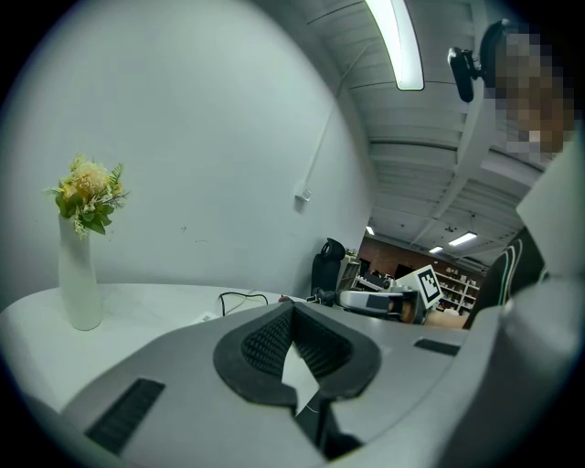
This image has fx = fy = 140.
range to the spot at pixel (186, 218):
42.2 centimetres
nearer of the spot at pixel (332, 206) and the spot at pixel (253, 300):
the spot at pixel (253, 300)
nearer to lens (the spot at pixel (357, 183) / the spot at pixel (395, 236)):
the spot at pixel (357, 183)
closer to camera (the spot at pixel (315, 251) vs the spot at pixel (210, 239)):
the spot at pixel (210, 239)
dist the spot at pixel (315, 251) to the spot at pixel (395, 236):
485.0 centimetres
